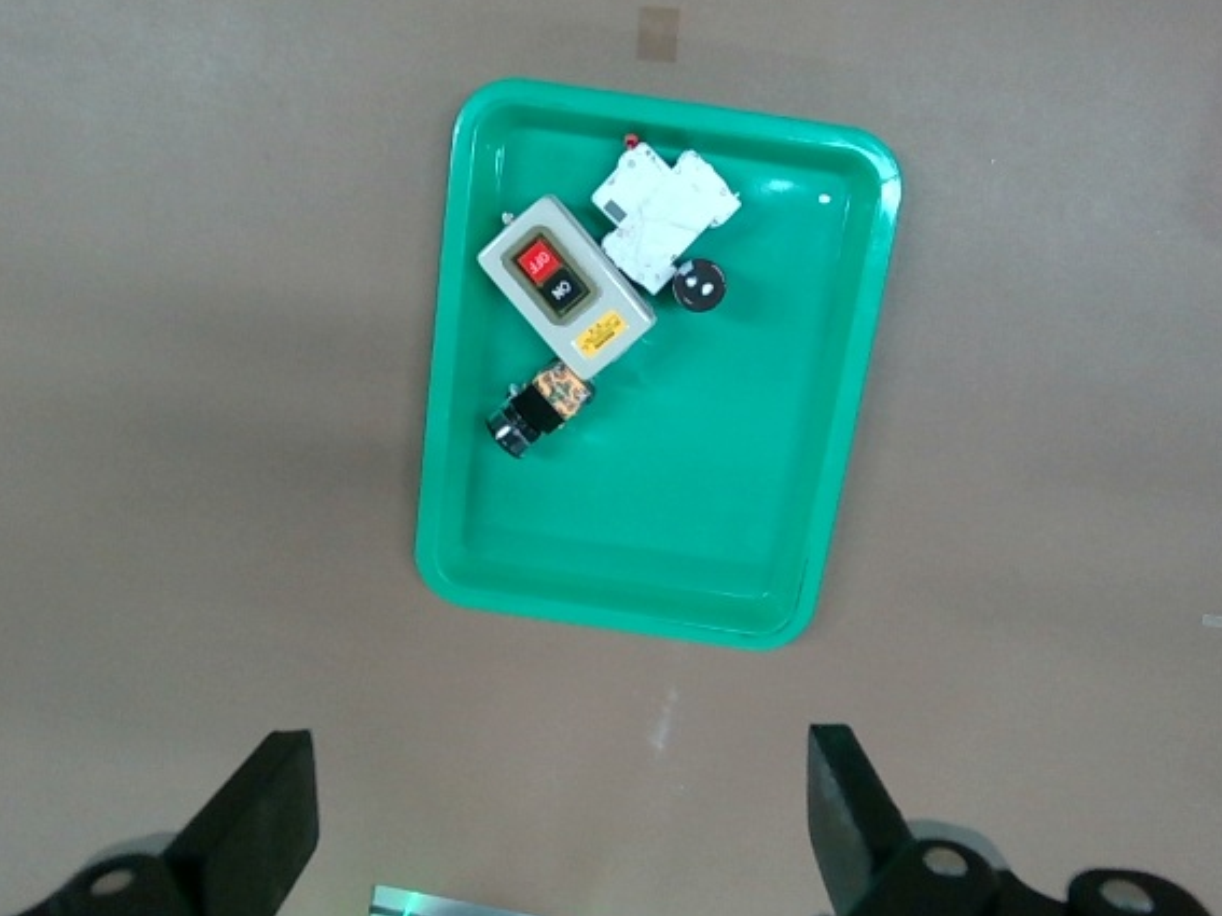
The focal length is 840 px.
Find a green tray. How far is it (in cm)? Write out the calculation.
Position in the image: (785, 546)
Endpoints: (606, 628), (686, 104)
Apparent size = √((686 − 606)² + (628 − 104)²) = 530 px
Actual size ≈ 33.1 cm
Depth = focal length × actual size ÷ apparent size = 840 × 33.1 ÷ 530 = 52.5 cm
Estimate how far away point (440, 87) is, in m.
0.502
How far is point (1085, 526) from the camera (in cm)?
54.9
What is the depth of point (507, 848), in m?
0.633
